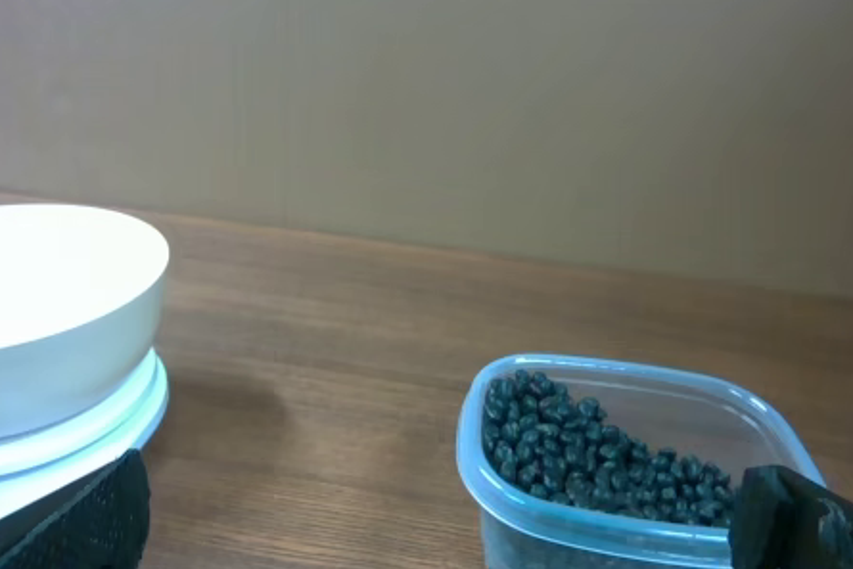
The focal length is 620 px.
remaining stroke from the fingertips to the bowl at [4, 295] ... 25.6 centimetres
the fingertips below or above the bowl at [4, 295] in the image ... Below
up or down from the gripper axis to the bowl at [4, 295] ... Down
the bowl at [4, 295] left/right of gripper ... Left
